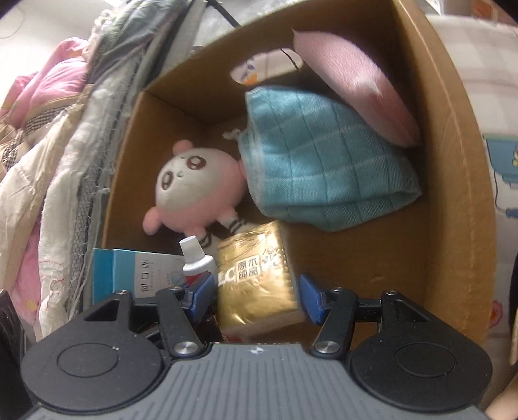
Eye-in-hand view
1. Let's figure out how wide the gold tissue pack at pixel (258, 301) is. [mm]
That'd be about 40 millimeters.
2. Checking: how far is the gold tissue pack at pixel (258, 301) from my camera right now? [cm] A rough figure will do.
Approximately 11 centimeters.
